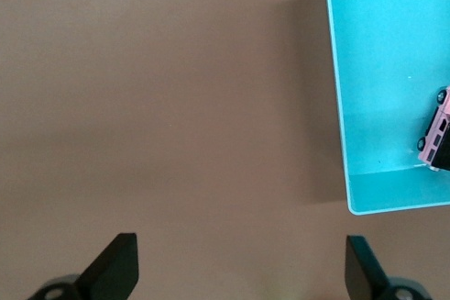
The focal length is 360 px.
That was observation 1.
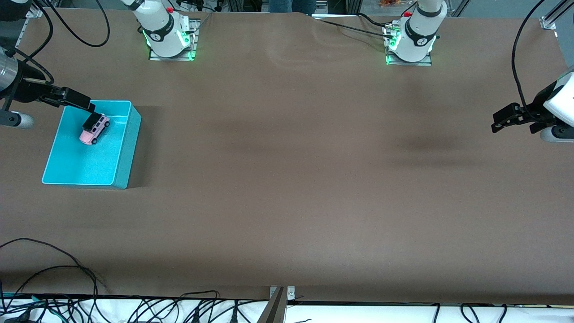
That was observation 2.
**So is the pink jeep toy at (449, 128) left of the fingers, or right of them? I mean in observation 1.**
right

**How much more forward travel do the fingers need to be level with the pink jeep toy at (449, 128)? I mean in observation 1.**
13.1 inches

